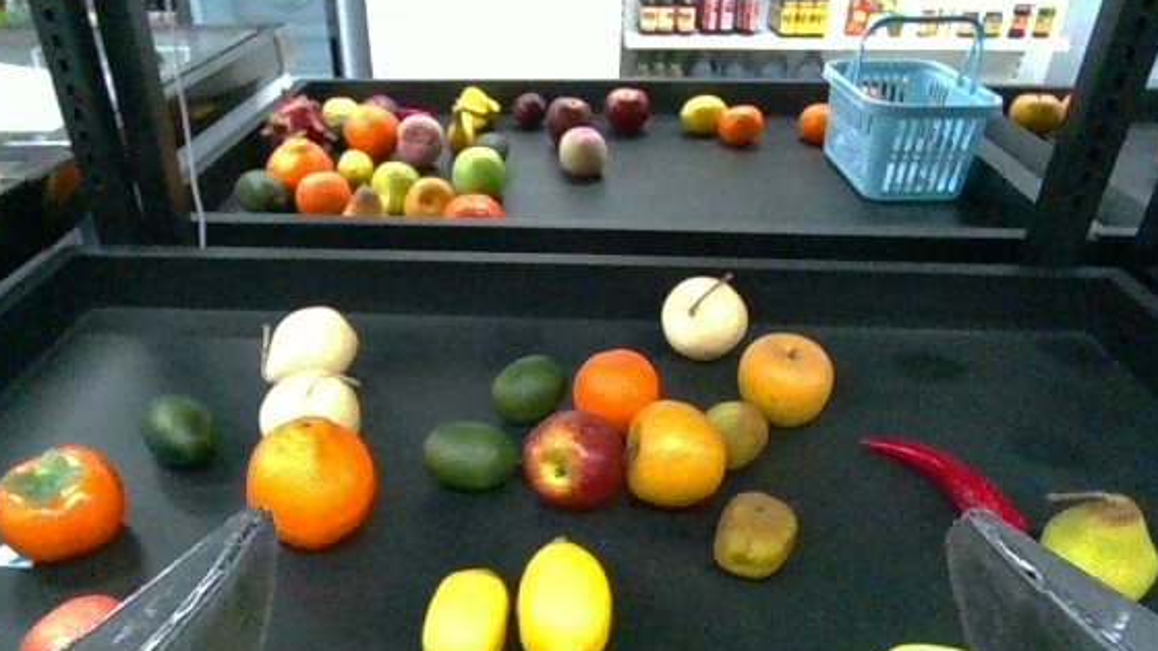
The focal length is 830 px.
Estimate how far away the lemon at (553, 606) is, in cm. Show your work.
Actual size ≈ 6.2 cm
Edge pixels: (516, 606), (610, 606)
Apparent size = 610 - 516 = 94 px
Depth = focal length * actual size / apparent size = 830 * 6.2 / 94 = 54.7 cm
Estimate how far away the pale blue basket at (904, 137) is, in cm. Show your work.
Actual size ≈ 28.0 cm
Edge pixels: (831, 107), (1001, 107)
Apparent size = 1001 - 831 = 170 px
Depth = focal length * actual size / apparent size = 830 * 28.0 / 170 = 136.7 cm
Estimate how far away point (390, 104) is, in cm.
175.8
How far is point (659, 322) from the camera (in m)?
0.98
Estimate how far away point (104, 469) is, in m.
0.64
